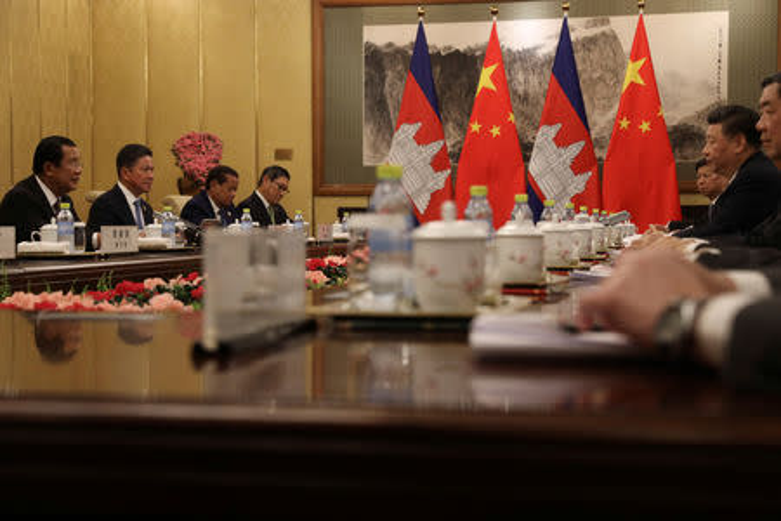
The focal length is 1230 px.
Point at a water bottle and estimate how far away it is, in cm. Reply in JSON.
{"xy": [389, 238], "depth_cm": 171.2}
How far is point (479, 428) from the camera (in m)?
1.122
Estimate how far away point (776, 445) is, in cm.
109.0
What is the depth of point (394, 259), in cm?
171.5
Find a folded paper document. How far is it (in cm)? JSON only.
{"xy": [540, 337], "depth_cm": 136.5}
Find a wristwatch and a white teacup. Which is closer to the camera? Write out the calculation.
Wristwatch: at (677, 330), depth ≈ 126.5 cm
White teacup: at (448, 263), depth ≈ 163.4 cm
Comparison: 126.5 < 163.4
Closer to the camera: wristwatch
